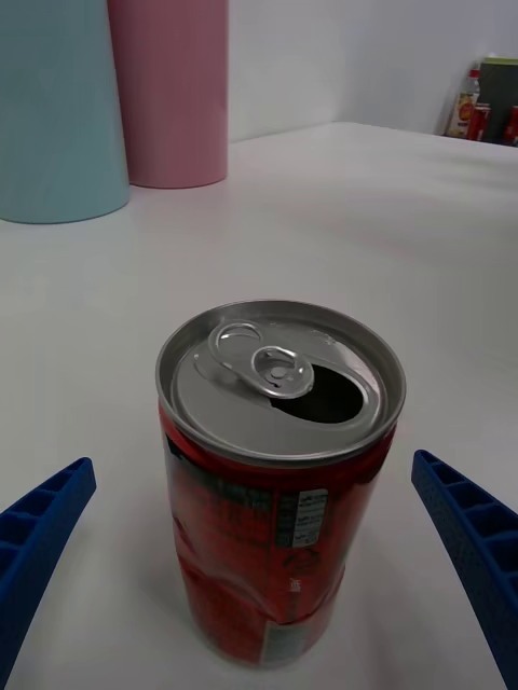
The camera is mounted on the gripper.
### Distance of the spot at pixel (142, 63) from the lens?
about 45.2 centimeters

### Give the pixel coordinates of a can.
(274, 475)

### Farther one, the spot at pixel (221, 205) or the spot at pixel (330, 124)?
the spot at pixel (330, 124)

